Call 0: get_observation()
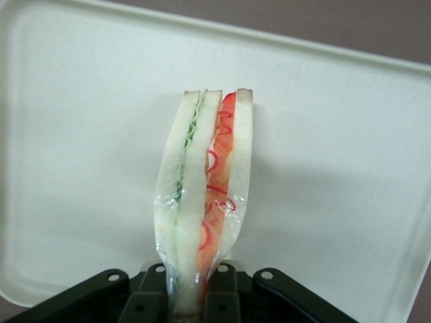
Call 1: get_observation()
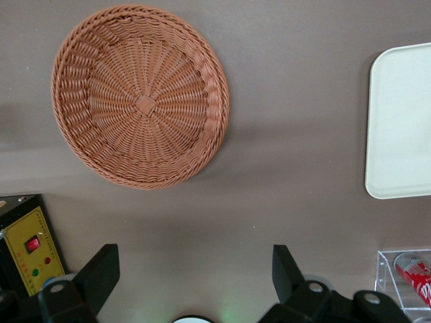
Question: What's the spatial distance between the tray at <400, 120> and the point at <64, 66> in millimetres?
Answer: 571

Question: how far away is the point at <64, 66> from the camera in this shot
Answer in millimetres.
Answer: 414

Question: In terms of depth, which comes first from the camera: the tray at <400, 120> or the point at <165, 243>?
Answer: tray at <400, 120>

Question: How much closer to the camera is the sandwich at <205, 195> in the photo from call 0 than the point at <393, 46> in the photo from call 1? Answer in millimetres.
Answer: 298

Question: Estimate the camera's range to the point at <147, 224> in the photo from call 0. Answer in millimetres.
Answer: 234

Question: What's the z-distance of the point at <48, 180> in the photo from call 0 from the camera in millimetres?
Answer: 227

